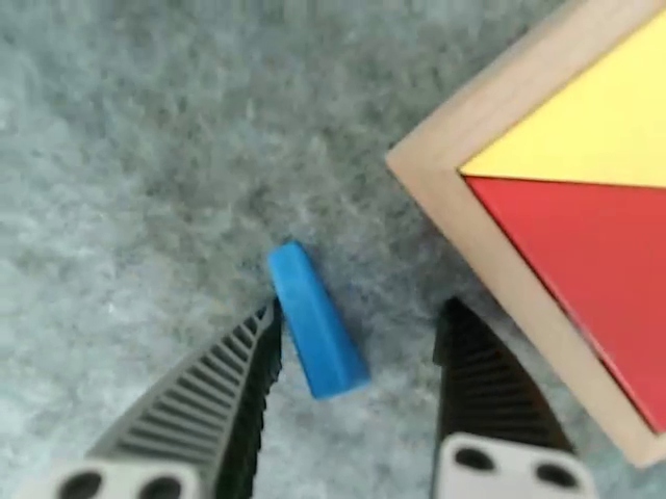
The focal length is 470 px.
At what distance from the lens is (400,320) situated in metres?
0.117

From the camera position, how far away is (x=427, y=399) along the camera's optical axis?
0.128m

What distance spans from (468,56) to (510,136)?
18mm

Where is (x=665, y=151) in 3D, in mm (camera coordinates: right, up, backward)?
(63, 17, -87)

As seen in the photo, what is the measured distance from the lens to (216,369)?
0.312 feet

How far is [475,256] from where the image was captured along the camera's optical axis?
0.100 meters

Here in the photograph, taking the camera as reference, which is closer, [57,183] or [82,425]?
[57,183]

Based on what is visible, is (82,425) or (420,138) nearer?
(420,138)

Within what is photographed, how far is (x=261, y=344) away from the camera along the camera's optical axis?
103 millimetres

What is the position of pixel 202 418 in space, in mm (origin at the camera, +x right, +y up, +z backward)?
(-21, -31, -84)

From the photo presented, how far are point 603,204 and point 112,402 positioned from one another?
0.124 meters

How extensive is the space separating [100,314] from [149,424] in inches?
1.64

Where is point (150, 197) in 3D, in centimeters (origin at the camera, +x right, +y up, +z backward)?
(-3.7, 1.0, -10.2)

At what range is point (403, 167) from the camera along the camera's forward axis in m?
0.093

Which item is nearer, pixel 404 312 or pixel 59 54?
pixel 59 54

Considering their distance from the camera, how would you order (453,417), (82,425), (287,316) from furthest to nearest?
1. (82,425)
2. (287,316)
3. (453,417)

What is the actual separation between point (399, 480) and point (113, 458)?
0.311 feet

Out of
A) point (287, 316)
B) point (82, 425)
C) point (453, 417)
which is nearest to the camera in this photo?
point (453, 417)

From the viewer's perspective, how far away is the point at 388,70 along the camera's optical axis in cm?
9.2

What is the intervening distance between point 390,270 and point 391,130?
0.107 ft

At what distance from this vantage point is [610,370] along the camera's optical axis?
11.2cm

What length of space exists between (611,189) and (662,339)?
4.1 centimetres

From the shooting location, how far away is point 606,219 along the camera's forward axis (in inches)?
3.70
